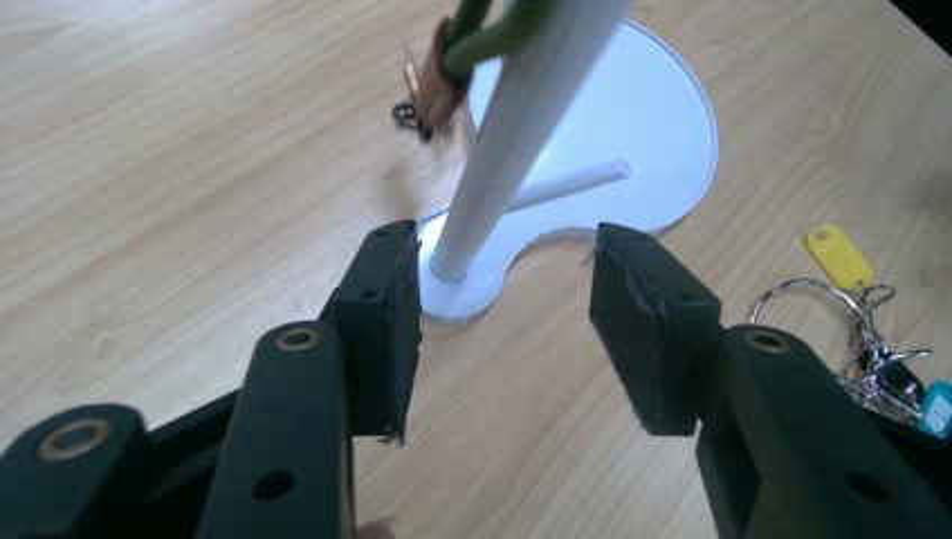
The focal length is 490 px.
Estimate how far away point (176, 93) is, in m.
0.261
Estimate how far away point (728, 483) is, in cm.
6.9
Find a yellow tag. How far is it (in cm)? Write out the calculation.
Location: (834, 252)
Edge pixels: (816, 229), (863, 286)
Span in pixels = sqrt((863 - 816)^2 + (286 - 229)^2) = 74 px
Real span: about 4.7 cm
Distance from the camera = focal length * real span / span in pixels = 490 * 4.7 / 74 = 31.1 cm
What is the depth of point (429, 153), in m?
0.283
